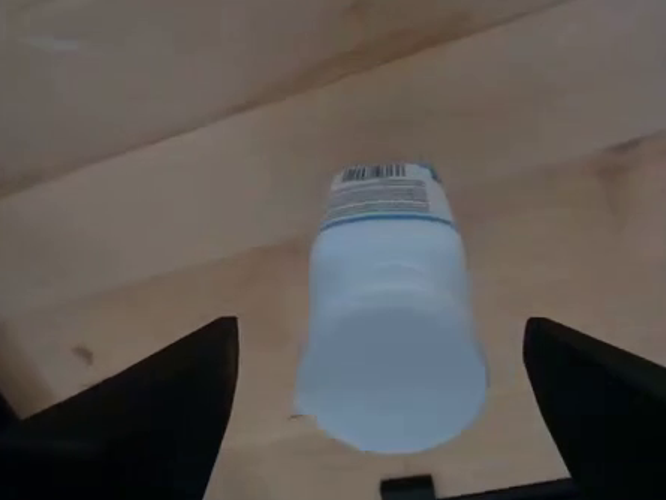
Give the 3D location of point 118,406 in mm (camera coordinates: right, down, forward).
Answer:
(-29, 21, 65)

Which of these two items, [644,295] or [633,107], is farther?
[644,295]

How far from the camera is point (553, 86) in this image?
0.15 metres

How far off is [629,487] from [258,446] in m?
0.19

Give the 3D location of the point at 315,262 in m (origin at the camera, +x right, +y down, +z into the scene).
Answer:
(-0.004, 0.003, 0.114)

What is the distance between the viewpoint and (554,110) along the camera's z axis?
153mm

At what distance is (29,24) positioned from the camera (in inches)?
6.17

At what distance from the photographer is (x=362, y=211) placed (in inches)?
4.40

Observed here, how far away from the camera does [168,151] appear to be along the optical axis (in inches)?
6.75

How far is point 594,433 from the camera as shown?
8.0 cm

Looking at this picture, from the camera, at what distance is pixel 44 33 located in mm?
158

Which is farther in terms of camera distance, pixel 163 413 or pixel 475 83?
pixel 475 83

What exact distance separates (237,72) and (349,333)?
0.333ft

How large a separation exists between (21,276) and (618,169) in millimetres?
231

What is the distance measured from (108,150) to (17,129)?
33 mm

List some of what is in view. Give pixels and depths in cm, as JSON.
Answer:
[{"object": "white-bodied bottle", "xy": [389, 321], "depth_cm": 9.6}]

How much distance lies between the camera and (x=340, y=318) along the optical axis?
0.10 metres

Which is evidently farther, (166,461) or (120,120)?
(120,120)
